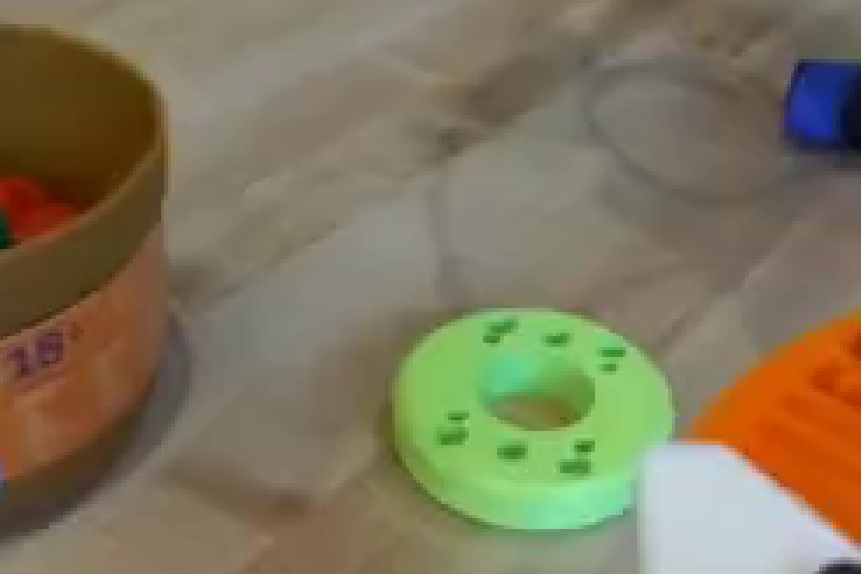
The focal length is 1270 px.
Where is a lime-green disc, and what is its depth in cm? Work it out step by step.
Location: (530, 393)
Opposite edges: (393, 420), (673, 420)
Span in the image = 673 − 393 = 280 px
Physical span ≈ 8.7 cm
Depth = focal length × physical span ÷ span in the image = 1270 × 8.7 ÷ 280 = 39.5 cm
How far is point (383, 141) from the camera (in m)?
0.559
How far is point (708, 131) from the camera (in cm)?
59.9
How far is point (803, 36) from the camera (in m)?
0.701
